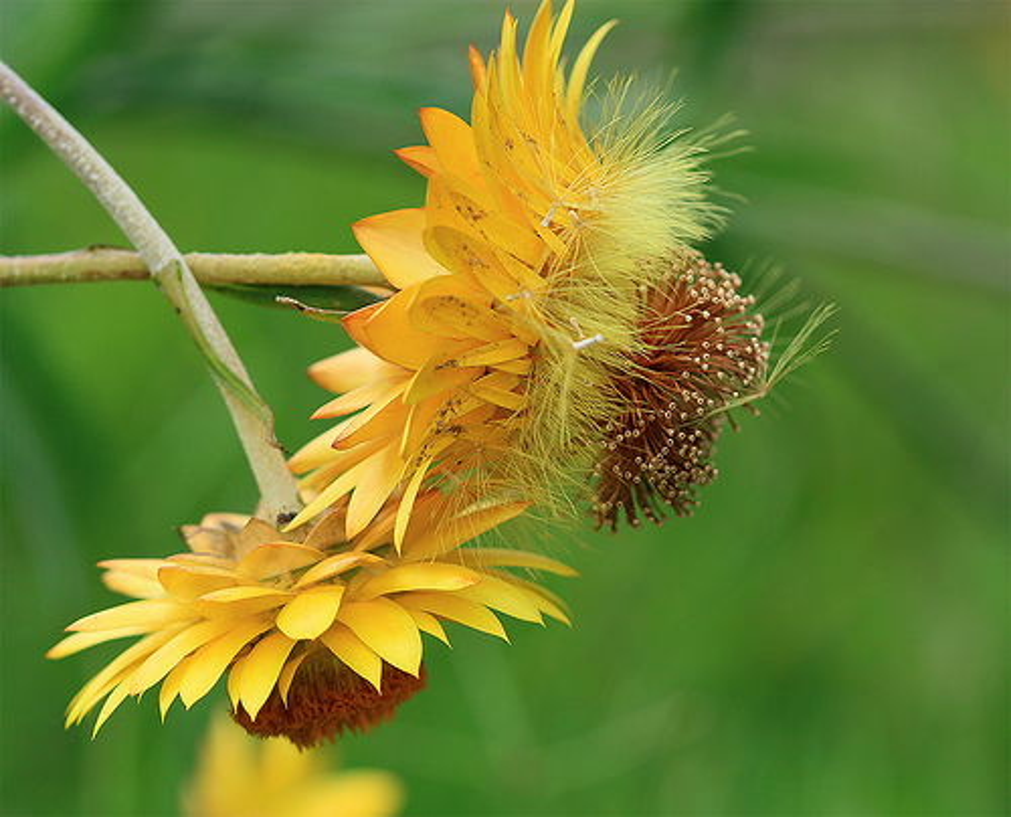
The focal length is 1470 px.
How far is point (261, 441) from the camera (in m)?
0.104
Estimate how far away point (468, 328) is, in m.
0.095
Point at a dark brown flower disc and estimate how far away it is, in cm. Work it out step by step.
Location: (678, 391)
Edge pixels: (615, 528), (722, 267)
Apparent size = √((722 − 615)² + (528 − 267)²) = 282 px
Actual size ≈ 2.0 cm
Distance from the camera = focal length × actual size / apparent size = 1470 × 2.0 / 282 = 10.4 cm
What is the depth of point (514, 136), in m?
0.097
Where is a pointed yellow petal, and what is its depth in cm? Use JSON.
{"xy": [457, 530], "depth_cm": 10.1}
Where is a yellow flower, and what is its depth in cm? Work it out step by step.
Location: (304, 615)
Edge pixels: (49, 656), (571, 571)
Apparent size = √((571 − 49)² + (656 − 571)²) = 529 px
Actual size ≈ 3.6 cm
Distance from the camera = focal length × actual size / apparent size = 1470 × 3.6 / 529 = 10.0 cm
